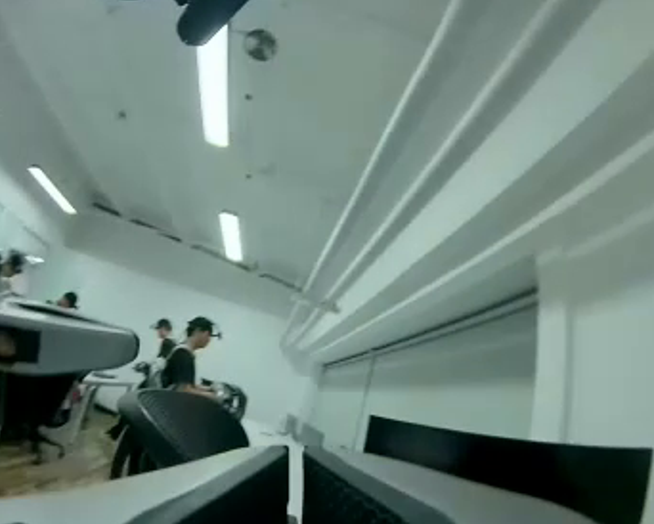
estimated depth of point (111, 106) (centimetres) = 245.3
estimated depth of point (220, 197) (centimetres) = 349.1
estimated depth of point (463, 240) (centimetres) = 109.0
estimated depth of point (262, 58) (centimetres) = 144.1
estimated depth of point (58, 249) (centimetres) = 385.6
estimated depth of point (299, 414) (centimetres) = 375.4
